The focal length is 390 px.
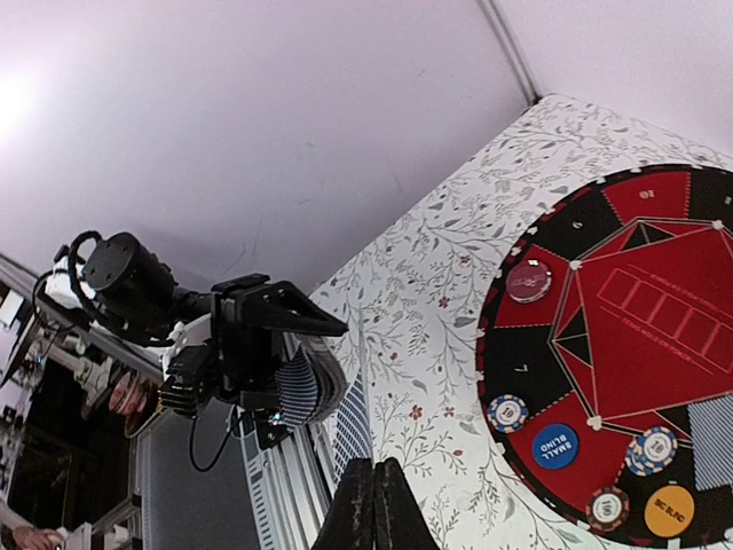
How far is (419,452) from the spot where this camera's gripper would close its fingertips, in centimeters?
38.1

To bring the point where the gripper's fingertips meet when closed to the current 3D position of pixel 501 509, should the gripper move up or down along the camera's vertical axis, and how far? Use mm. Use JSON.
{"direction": "down", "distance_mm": 191}

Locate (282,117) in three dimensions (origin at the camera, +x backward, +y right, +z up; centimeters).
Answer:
(-62.5, -14.8, 26.8)

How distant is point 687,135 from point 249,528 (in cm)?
89.7

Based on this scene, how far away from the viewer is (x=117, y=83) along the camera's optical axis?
493 millimetres

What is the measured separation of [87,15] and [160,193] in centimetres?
34.5

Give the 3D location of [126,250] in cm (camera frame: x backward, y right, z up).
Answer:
(-26.7, -19.0, 1.8)

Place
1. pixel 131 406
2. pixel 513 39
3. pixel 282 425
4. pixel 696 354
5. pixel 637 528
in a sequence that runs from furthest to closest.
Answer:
pixel 131 406, pixel 513 39, pixel 282 425, pixel 696 354, pixel 637 528

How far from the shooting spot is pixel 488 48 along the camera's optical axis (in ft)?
2.174

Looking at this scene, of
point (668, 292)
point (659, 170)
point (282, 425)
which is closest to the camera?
point (668, 292)

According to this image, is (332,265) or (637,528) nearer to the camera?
(637,528)

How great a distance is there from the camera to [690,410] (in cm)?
27.2

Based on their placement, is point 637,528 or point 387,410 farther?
point 387,410

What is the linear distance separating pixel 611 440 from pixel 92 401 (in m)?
1.537

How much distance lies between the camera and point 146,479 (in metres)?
0.721

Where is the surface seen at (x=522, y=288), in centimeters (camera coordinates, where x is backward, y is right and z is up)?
(-47.3, 19.7, -1.9)

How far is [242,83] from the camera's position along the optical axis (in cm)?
57.1

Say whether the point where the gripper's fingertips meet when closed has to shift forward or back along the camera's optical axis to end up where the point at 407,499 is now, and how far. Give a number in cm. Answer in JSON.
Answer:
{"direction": "back", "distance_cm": 2.2}

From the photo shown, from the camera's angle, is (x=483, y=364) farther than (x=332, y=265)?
No

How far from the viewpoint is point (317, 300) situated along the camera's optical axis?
729 mm

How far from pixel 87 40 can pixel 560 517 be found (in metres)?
0.891

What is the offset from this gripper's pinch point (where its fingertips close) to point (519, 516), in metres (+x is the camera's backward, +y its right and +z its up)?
(-0.228, 0.151, -0.192)

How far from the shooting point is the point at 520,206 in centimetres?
56.5

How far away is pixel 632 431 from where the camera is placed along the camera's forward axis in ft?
0.989

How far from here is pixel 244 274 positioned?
75.9 centimetres

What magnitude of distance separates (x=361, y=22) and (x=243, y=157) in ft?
1.029

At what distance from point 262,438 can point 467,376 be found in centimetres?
34.8
